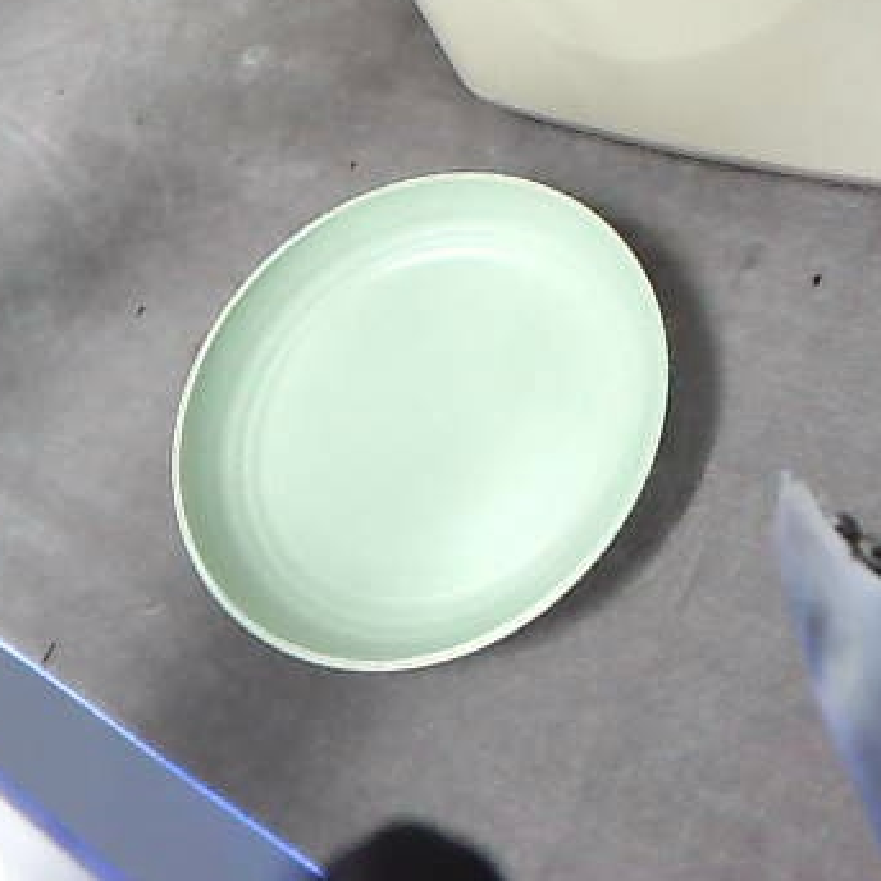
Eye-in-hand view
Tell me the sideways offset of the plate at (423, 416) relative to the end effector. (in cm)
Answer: 1.3 right
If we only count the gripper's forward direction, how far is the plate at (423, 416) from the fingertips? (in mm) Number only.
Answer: 280
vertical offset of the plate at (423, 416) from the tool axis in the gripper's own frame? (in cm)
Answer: 12.6 down
